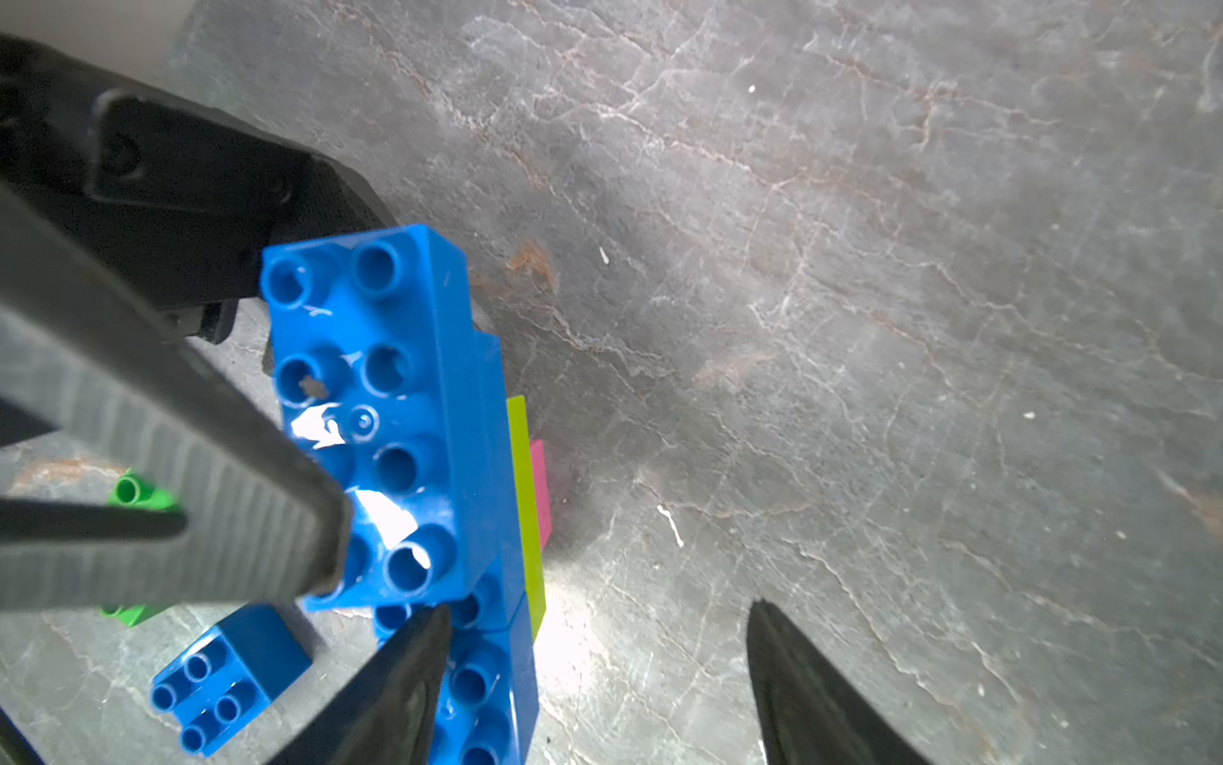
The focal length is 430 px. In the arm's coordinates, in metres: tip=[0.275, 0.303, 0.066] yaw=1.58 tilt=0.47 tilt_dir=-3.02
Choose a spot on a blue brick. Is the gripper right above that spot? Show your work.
Blue brick: pixel (227, 678)
Going straight down, the gripper lands at: (612, 535)
Error right in the picture ≈ -0.130 m
Error up in the picture ≈ -0.045 m
Picture right, in the arm's axes = (cos(yaw), sin(yaw)) = (cos(1.58), sin(1.58)) = (-0.009, 1.000)
Picture up, in the arm's axes = (-sin(yaw), cos(yaw)) = (-1.000, -0.009)
Move = error right · picture right + error up · picture up = -0.130 · (-0.009, 1.000) + (-0.045) · (-1.000, -0.009) = (0.046, -0.130) m
Target = tip + move = (0.275, 0.303) + (0.046, -0.130) = (0.321, 0.173) m
Length of the move = √(0.046² + (-0.130)²) = 0.138 m
Lined up (within 0.02 m)? 0.138 ≥ 0.02, so no
